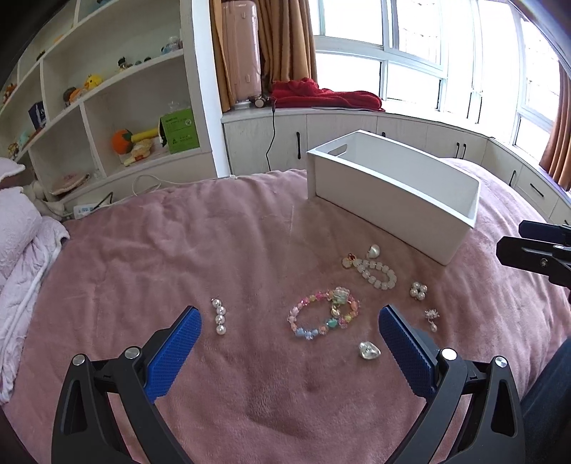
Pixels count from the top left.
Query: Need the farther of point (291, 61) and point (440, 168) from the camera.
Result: point (291, 61)
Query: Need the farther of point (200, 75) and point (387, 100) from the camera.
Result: point (387, 100)
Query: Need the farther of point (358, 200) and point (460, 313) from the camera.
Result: point (358, 200)
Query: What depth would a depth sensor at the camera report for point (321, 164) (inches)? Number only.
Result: 14.2
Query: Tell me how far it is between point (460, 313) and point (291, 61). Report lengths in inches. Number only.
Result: 50.9
